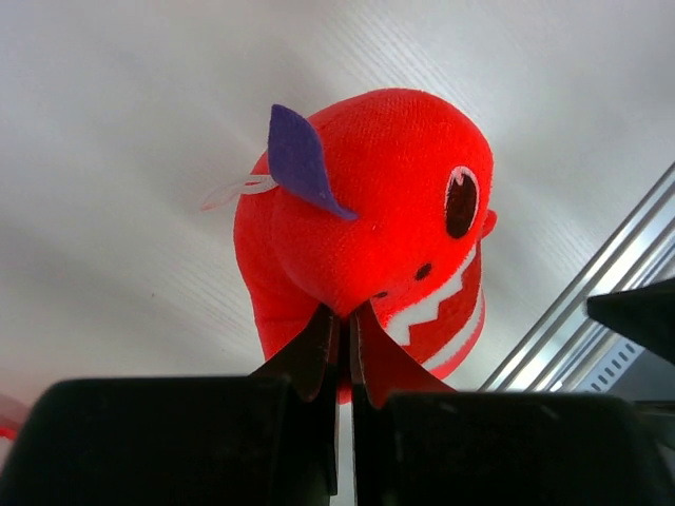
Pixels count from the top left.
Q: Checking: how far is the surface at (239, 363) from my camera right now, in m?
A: 0.343
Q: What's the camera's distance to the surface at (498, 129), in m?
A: 0.340
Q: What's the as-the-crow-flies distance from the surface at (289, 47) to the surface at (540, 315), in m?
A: 0.330
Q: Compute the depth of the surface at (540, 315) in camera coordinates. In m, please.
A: 0.402
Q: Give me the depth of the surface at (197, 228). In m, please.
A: 0.307
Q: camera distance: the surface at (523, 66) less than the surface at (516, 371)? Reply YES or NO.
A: YES
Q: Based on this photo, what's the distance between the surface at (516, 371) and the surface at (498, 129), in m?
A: 0.237
